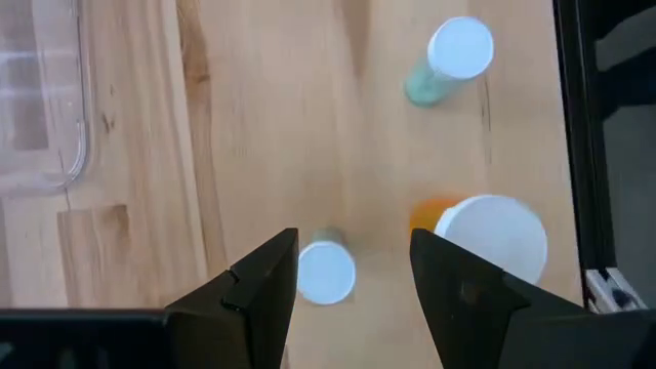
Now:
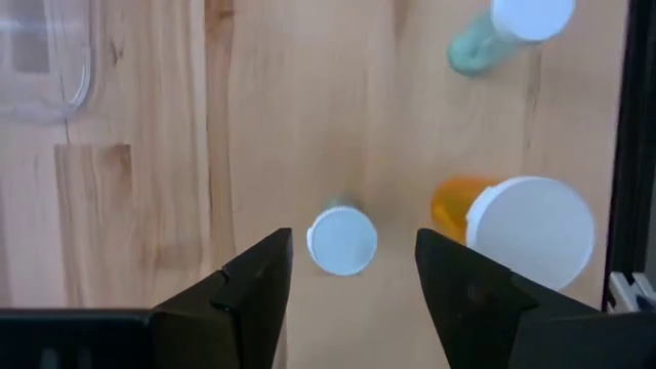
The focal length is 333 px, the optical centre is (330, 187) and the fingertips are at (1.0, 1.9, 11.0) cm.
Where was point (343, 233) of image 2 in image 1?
[325, 266]
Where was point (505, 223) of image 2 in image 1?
[466, 239]
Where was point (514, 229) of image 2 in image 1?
[475, 243]
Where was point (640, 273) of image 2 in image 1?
[613, 268]
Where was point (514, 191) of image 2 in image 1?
[470, 209]
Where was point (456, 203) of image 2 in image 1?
[427, 224]
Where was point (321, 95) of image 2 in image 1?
[295, 139]
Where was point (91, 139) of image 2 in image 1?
[90, 204]
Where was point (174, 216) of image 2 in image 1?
[172, 266]
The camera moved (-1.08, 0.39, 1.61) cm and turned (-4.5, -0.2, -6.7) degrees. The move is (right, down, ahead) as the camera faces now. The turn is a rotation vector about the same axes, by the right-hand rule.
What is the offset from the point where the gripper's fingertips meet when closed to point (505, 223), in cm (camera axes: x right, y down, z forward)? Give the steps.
In image 1: (466, 239)
Lens distortion: small
Corrected for the turn = (466, 239) rotated by (4.5, 0.2, 6.7) degrees = (460, 228)
Shift in x = 460 - 505 = -45 px
Pixels from centre = 460 - 330 = 130 px
Depth = (focal length × move right - pixels from centre × move ahead) / shift = (333 × (-1.08) - 130 × 1.61) / (-45) = (-359.64 - 209.3) / (-45) = -568.94 / (-45) = 12.6 cm
Right of the camera = (x - centre x) × depth / focal length = (505 - 330) × 12.6 / 333 = 6.6 cm
Down from the camera = (y - centre y) × depth / focal length = (223 - 187) × 12.6 / 333 = 1.4 cm
Offset = (right, down, depth) - fingertips = (6.6, 1.4, 12.6) - (1.0, 1.9, 11.0) = (5.6, -0.5, 1.6) cm
Between the fingers? no
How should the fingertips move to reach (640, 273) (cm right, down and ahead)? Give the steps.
In image 1: (613, 268)
Lens distortion: small
Corrected for the turn = (613, 268) rotated by (4.5, 0.2, 6.7) degrees = (600, 273)
Shift in x = 600 - 640 = -40 px
Pixels from centre = 600 - 330 = 270 px
Depth = (focal length × move right - pixels from centre × move ahead) / shift = (333 × (-1.08) - 270 × 1.61) / (-40) = (-359.64 - 434.7) / (-40) = -794.34 / (-40) = 19.9 cm
Right of the camera ≈ 18.8 cm
Down from the camera ≈ 5.2 cm
Offset = (right, down, depth) - fingertips = (18.8, 5.2, 19.9) - (1.0, 1.9, 11.0) = (17.8, 3.3, 8.9) cm
Between the fingers? no
